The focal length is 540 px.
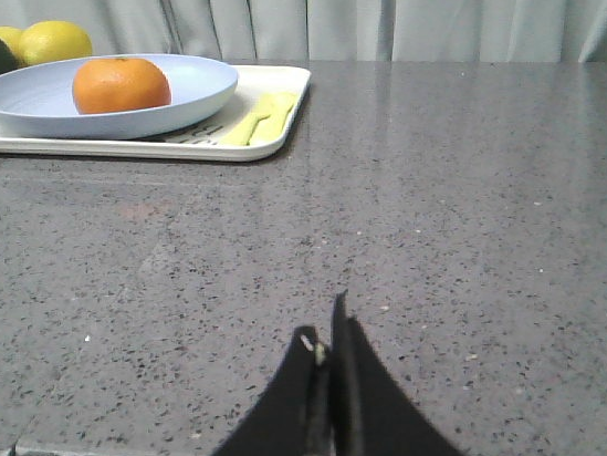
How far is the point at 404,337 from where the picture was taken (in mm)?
236

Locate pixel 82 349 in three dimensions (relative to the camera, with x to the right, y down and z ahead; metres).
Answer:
(-0.093, 0.051, 0.234)

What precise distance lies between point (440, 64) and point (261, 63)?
0.235 metres

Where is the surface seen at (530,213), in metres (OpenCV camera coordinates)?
(0.140, -0.009, 0.335)

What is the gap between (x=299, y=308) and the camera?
0.255 meters

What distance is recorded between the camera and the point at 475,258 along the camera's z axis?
11.42 inches

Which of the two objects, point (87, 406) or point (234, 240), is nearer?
point (87, 406)

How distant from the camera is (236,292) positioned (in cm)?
26.6

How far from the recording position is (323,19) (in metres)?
0.711

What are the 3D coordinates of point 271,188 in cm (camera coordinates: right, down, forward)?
(-2.2, -2.7, 37.1)

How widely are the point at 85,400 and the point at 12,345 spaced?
0.052 meters

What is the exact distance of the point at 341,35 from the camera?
72.3 centimetres

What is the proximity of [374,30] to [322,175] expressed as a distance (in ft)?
1.282

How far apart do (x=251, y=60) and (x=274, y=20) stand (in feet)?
0.199

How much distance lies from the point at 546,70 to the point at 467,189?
1.272ft

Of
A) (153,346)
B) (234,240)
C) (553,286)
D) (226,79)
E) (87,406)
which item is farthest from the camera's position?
(226,79)

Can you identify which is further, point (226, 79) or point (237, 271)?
point (226, 79)

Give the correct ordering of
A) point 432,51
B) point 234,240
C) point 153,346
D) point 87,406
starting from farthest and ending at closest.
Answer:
point 432,51 → point 234,240 → point 153,346 → point 87,406

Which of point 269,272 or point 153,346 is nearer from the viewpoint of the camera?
point 153,346

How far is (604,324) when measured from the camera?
241 millimetres

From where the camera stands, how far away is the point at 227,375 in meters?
0.219

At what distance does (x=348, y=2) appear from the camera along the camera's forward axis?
0.704 metres

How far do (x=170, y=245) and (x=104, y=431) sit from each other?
127 millimetres
